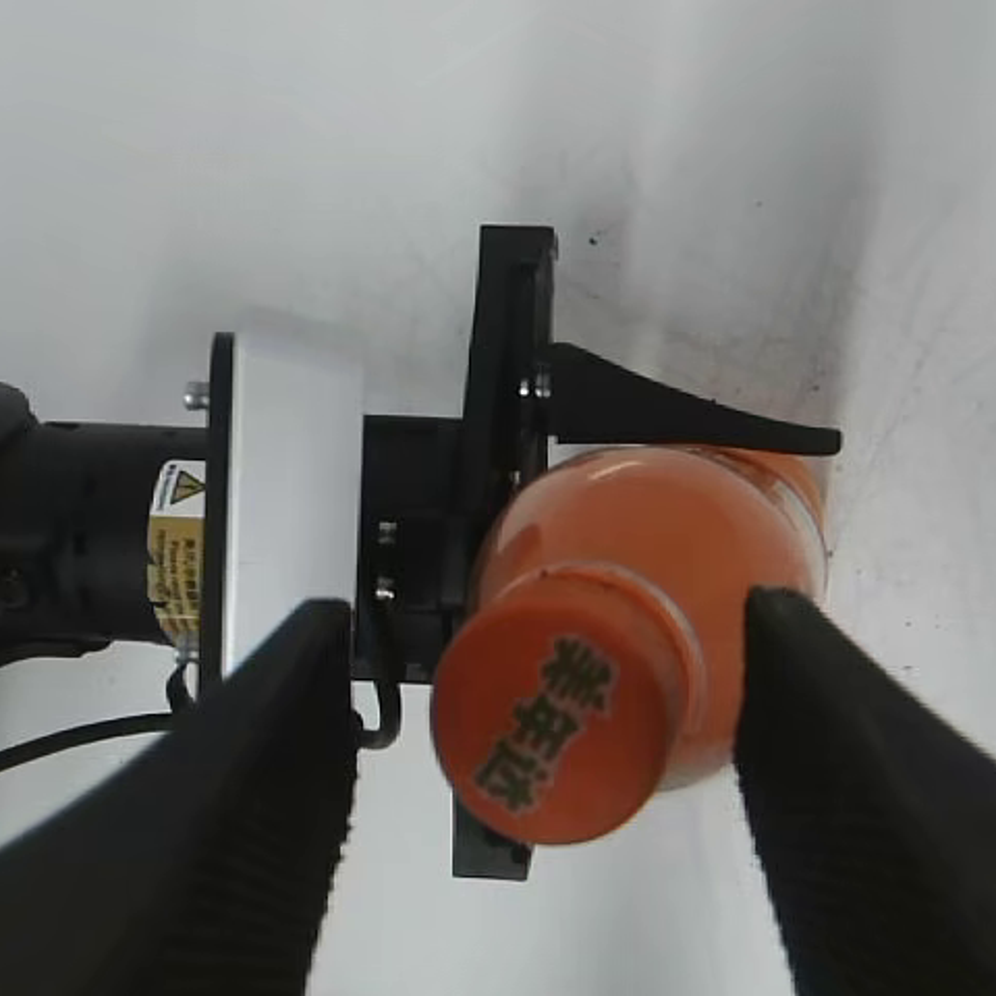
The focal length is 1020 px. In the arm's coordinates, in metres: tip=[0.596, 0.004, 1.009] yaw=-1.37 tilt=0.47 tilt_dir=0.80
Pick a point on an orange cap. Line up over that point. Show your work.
Orange cap: pixel (557, 706)
Going straight down, the gripper lands at: (549, 673)
Gap right in the image ≈ 0.003 m
Gap up in the image ≈ -0.002 m
Image right, in the arm's axes = (cos(yaw), sin(yaw)) = (cos(-1.37), sin(-1.37)) = (0.199, -0.980)
Image up, in the arm's axes = (-sin(yaw), cos(yaw)) = (0.980, 0.199)
Move = gap right · image right + gap up · image up = 0.003 · (0.199, -0.980) + (-0.002) · (0.980, 0.199) = (-0.001, -0.003) m
Goal = tip + move = (0.596, 0.004) + (-0.001, -0.003) = (0.595, 0.001) m
Distance to move = √((-0.001)² + (-0.003)²) = 0.003 m
Lined up before the move (within 0.02 m)? 0.003 < 0.02, so yes
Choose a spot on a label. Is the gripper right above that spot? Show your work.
Label: pixel (177, 496)
Going straight down, the gripper lands at: (549, 673)
Gap right in the image ≈ -0.113 m
Gap up in the image ≈ 0.012 m
Image right, in the arm's axes = (cos(yaw), sin(yaw)) = (cos(-1.37), sin(-1.37)) = (0.199, -0.980)
Image up, in the arm's axes = (-sin(yaw), cos(yaw)) = (0.980, 0.199)
Move = gap right · image right + gap up · image up = -0.113 · (0.199, -0.980) + 0.012 · (0.980, 0.199) = (-0.011, 0.113) m
Goal = tip + move = (0.596, 0.004) + (-0.011, 0.113) = (0.585, 0.117) m
Distance to move = √((-0.011)² + 0.113²) = 0.114 m
Lined up (within 0.02 m)? 0.114 ≥ 0.02, so no
